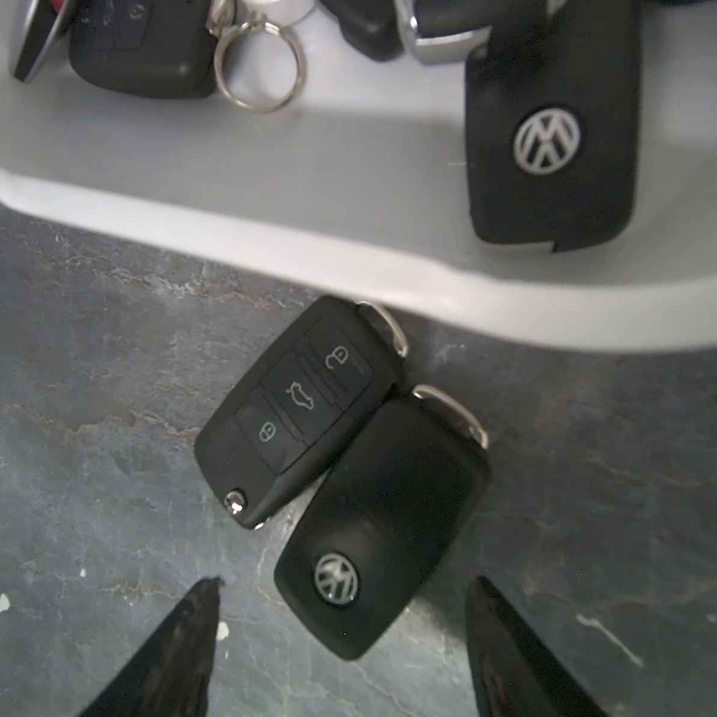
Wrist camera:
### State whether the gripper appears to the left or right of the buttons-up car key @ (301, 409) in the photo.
right

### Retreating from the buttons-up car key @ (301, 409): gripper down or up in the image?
down

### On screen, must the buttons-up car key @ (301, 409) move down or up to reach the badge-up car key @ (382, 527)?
down

